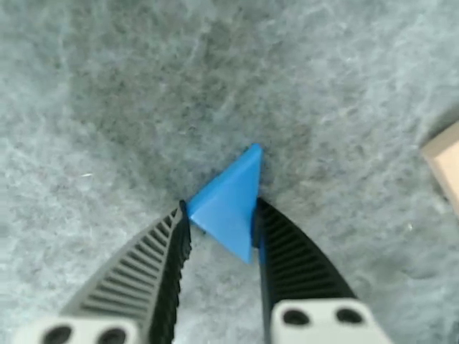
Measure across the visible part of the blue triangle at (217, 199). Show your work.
Real span ≈ 2.3 cm
Endpoints: (193, 197), (256, 203)
Apparent span = √((256 - 193)² + (203 - 197)²) = 63 px
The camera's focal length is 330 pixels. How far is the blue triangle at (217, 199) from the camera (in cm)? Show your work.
Distance from the camera = focal length × real span / apparent span = 330 × 2.3 / 63 = 12.0 cm
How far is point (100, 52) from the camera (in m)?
0.098
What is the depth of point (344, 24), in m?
0.098
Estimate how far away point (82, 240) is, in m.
0.129
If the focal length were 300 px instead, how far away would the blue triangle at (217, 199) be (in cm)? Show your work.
Distance from the camera = focal length × real span / apparent span = 300 × 2.3 / 63 = 11.0 cm
